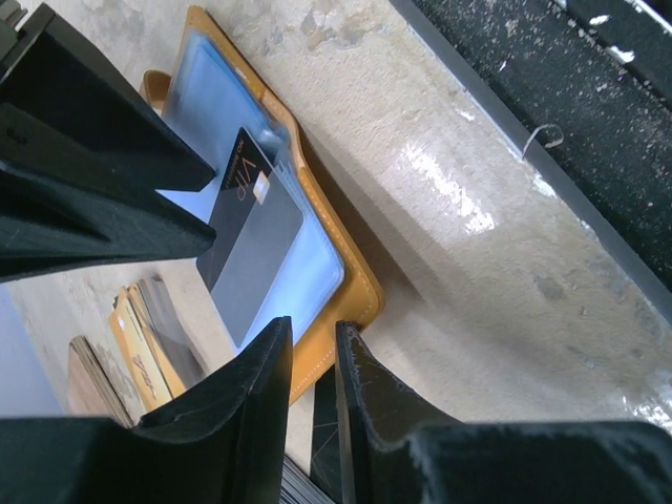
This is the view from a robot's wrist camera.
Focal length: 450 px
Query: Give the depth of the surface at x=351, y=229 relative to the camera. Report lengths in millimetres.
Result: 170
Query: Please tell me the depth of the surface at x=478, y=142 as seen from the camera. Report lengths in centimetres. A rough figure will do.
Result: 13
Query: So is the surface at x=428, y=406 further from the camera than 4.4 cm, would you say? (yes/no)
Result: yes
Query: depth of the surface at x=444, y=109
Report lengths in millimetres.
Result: 133
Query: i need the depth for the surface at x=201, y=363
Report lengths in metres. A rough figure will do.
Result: 0.29
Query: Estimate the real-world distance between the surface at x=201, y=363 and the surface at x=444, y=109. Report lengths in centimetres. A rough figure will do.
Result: 22
